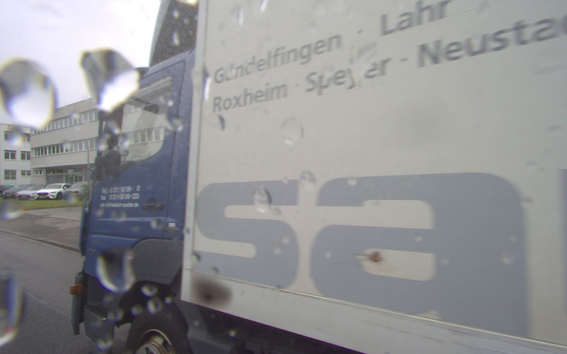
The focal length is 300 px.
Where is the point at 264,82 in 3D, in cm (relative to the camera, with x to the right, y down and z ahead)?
(-8, -40, 134)

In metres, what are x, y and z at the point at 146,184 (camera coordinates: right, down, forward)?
(-0.99, 0.05, 2.20)

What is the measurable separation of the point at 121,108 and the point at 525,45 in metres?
2.48

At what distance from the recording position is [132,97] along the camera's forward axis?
8.66 ft

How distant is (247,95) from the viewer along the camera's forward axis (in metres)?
1.31

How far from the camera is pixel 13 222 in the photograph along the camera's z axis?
1296 centimetres

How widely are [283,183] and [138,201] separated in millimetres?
1359

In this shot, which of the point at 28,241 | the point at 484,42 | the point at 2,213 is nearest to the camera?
the point at 484,42

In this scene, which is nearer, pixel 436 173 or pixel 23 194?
pixel 436 173

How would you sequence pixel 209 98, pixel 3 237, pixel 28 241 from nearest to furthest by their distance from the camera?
pixel 209 98, pixel 28 241, pixel 3 237

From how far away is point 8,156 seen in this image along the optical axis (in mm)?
65634

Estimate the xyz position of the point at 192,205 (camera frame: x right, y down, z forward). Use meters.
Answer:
(-0.56, 0.17, 1.88)

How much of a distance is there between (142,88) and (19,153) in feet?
259

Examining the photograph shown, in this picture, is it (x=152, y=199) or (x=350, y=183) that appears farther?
(x=152, y=199)

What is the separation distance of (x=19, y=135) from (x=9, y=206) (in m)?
57.1

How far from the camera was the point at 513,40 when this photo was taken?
1.16m

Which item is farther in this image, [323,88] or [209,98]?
[209,98]

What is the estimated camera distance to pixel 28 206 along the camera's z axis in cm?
1823

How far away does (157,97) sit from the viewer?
2.68 m

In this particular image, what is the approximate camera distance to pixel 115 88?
2.32m

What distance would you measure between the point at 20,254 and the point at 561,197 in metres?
9.41

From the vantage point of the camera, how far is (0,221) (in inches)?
526

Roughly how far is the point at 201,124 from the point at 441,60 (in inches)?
47.8
